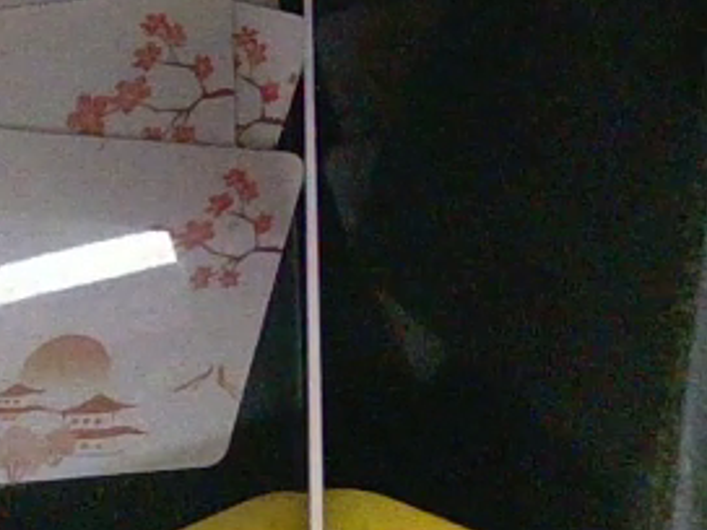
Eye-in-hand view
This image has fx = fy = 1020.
Q1. Give me the depth of the thin white card @ [313, 185]. (in centimetres) Just the number.
A1. 14.6

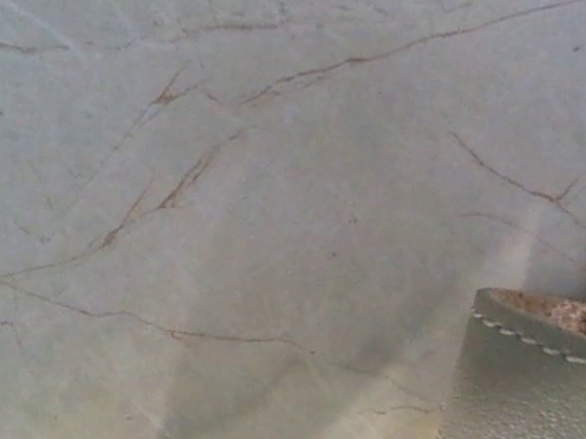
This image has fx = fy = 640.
Q2. Give me the depth of the spot at pixel [327, 200]. (in centimetres) Just the number.
A2. 7.8

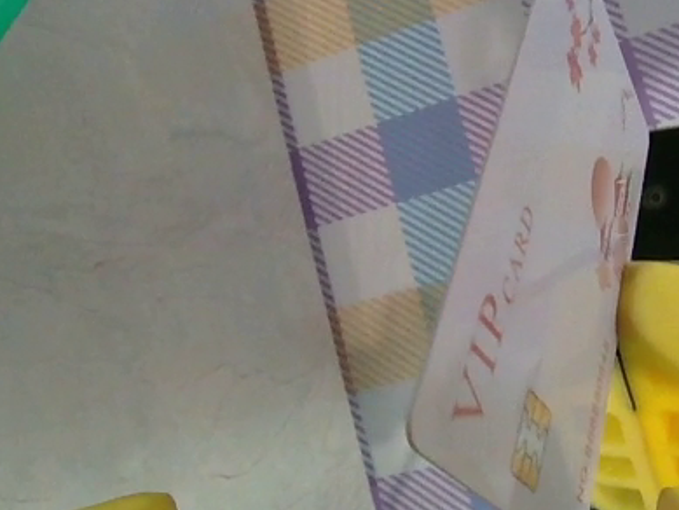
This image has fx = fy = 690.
Q3. Give me the depth of the pale credit card @ [534, 282]. (in centimetres) Just the number.
A3. 9.0

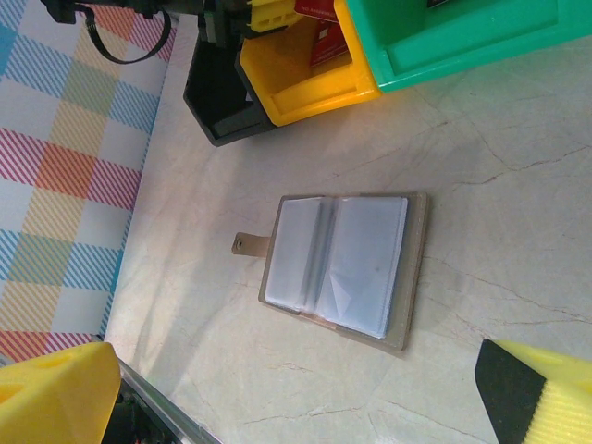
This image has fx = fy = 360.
Q4. Give me the depth of the card holder @ [342, 264]. (in centimetres) Just the number.
A4. 27.2

